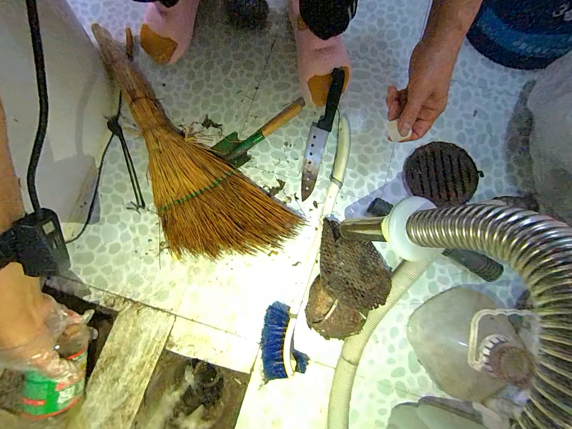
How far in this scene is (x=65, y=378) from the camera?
330mm

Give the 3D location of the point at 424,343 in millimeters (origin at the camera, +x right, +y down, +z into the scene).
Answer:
(223, 209, 394)

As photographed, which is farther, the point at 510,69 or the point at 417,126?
the point at 510,69

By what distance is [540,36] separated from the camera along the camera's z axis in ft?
1.442

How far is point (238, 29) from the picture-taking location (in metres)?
0.532

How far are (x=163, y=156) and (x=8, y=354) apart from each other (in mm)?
329

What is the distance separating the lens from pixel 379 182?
18.41 inches

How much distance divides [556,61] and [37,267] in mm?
846

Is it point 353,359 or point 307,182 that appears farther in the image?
point 307,182

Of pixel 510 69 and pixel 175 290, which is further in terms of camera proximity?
pixel 510 69

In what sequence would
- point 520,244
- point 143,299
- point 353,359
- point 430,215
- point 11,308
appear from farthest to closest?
1. point 143,299
2. point 353,359
3. point 11,308
4. point 430,215
5. point 520,244

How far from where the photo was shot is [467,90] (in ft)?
1.661

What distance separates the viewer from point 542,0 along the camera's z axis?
419 millimetres

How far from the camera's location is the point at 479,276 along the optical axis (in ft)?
1.350

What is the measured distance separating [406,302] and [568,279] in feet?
1.075

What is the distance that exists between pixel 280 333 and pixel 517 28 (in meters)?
0.697

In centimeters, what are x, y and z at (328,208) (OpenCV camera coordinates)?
(7.7, -1.1, 43.7)

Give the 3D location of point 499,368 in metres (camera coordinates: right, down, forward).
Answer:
(0.266, 0.191, 0.304)

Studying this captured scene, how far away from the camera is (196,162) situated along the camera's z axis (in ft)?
1.470

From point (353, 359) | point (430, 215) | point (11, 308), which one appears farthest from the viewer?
point (353, 359)

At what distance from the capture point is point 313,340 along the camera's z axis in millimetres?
418

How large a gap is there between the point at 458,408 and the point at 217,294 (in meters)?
0.441

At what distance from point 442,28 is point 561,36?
13.69 inches
